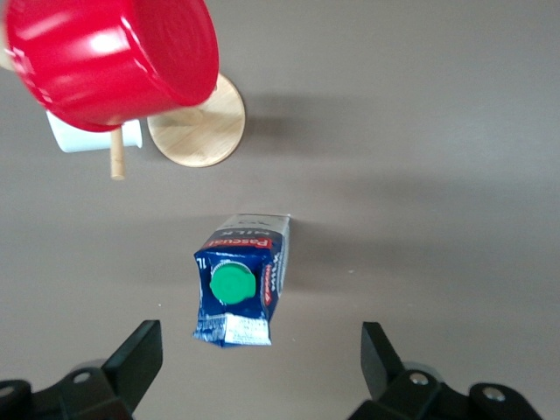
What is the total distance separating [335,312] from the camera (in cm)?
47.6

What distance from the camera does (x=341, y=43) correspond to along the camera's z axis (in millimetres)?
418

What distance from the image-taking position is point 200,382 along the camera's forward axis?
50.5cm

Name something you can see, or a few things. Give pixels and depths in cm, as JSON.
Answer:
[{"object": "milk", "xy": [241, 283], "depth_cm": 26.6}]

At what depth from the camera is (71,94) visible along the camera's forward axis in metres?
0.15

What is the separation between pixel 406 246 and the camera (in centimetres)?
45.5

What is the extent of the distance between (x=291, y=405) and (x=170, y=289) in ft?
0.82

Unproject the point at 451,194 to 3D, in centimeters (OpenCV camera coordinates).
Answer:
(22.0, -2.5, 44.1)

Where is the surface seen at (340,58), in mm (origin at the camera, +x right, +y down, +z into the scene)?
(72, -194, 421)

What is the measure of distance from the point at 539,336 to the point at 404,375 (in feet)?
1.62

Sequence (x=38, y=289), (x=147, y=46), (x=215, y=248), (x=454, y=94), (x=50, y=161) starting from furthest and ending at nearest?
(x=38, y=289)
(x=50, y=161)
(x=454, y=94)
(x=215, y=248)
(x=147, y=46)

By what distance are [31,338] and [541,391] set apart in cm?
74.9

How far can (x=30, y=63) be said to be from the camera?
0.15 meters

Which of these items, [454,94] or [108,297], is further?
[108,297]

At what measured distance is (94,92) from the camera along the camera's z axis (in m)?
0.15

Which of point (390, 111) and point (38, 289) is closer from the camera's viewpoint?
point (390, 111)

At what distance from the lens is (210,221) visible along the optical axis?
1.518ft

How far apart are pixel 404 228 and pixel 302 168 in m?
0.16
